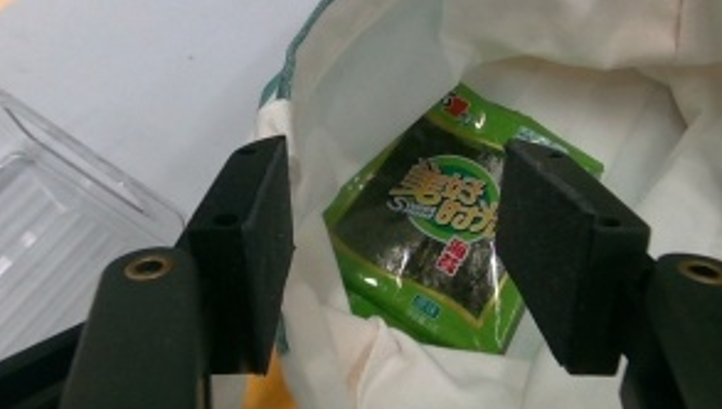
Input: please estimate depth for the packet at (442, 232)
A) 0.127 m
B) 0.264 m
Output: B
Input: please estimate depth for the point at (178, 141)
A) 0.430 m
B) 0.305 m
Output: B
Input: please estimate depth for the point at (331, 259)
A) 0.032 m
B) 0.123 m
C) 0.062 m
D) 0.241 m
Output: D
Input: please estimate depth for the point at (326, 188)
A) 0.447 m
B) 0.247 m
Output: B
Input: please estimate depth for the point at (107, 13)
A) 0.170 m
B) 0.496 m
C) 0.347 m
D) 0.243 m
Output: C
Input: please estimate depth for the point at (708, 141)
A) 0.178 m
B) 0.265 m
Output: B
